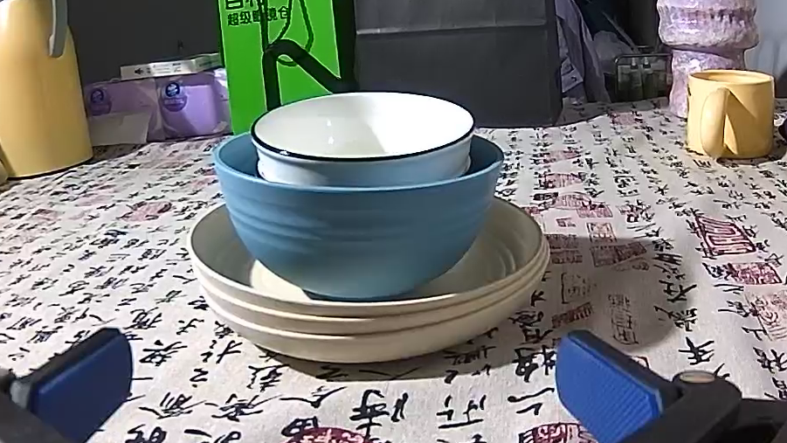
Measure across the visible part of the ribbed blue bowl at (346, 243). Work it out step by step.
True span ≈ 12.1 cm
Edge pixels: (230, 215), (484, 218)
Span in the image = √((484 - 230)² + (218 - 215)²) = 254 px
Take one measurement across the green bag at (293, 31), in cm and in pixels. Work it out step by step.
True span ≈ 18.9 cm
Edge pixels: (222, 41), (352, 23)
Span in the image = √((352 - 222)² + (41 - 23)²) = 131 px
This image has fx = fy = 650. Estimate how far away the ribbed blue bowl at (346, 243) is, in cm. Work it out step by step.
Distance from the camera = focal length · true span / span in the image = 650 · 12.1 / 254 = 31.0 cm
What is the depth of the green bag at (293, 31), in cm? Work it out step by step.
Distance from the camera = focal length · true span / span in the image = 650 · 18.9 / 131 = 93.8 cm
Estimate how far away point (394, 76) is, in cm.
84.9
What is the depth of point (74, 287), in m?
0.436
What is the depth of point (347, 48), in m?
0.887
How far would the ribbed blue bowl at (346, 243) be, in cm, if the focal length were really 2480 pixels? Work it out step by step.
Distance from the camera = focal length · true span / span in the image = 2480 · 12.1 / 254 = 118.1 cm
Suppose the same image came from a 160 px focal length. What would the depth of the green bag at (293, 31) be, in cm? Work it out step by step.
Distance from the camera = focal length · true span / span in the image = 160 · 18.9 / 131 = 23.1 cm
